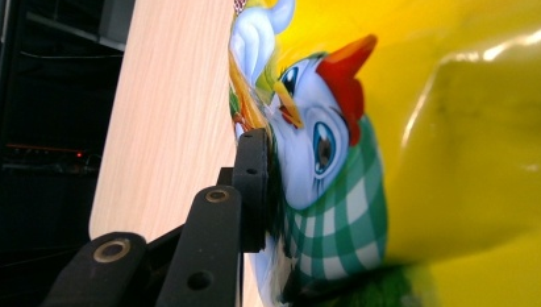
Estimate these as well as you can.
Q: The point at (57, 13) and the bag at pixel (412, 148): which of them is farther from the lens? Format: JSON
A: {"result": "point at (57, 13)"}
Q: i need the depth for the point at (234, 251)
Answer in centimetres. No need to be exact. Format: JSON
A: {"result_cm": 6}
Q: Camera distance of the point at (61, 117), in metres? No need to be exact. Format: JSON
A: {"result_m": 1.62}
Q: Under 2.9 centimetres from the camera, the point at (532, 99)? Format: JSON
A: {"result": false}
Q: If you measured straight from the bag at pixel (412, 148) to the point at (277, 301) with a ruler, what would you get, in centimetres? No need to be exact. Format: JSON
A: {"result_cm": 7}
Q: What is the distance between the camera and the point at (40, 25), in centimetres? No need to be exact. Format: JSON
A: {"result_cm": 129}
